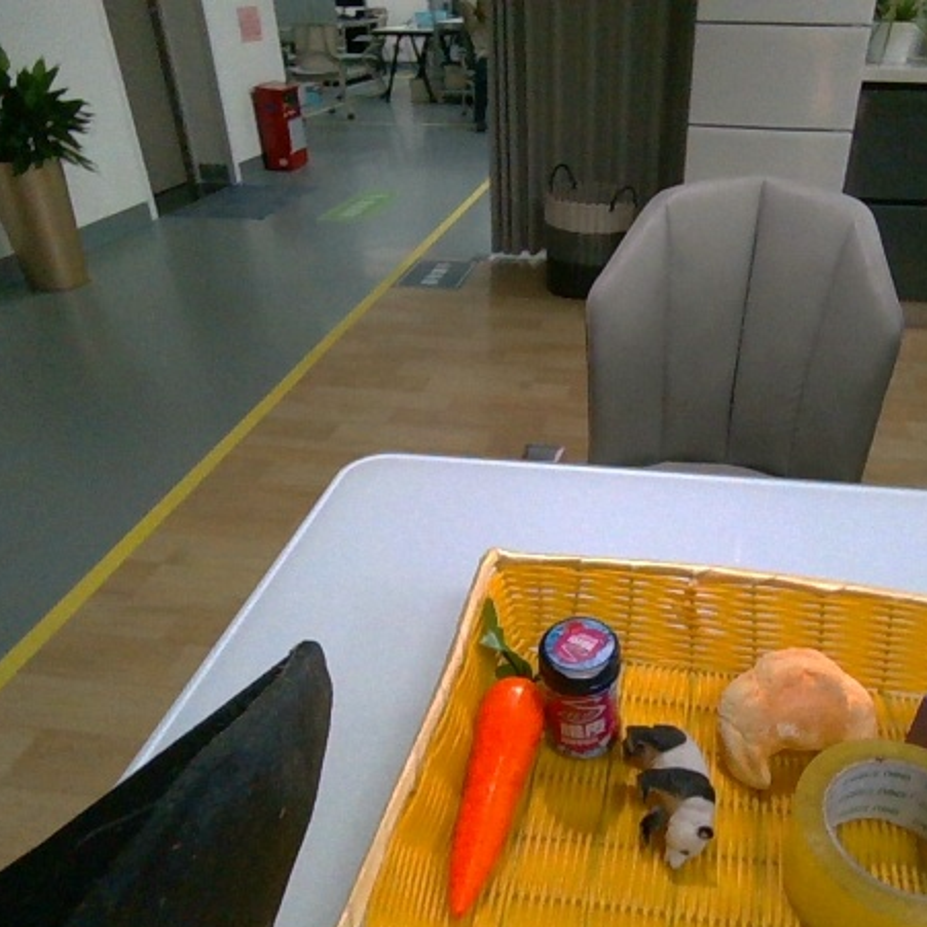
<question>Which way is the tape at column 907, row 856 from the gripper, left or right?
A. right B. left</question>
<answer>A. right</answer>
<question>Quick check: fingertips to the tape at column 907, row 856, along the approach axis, how far?
A. 101 mm B. 306 mm C. 146 mm D. 212 mm</question>
<answer>D. 212 mm</answer>
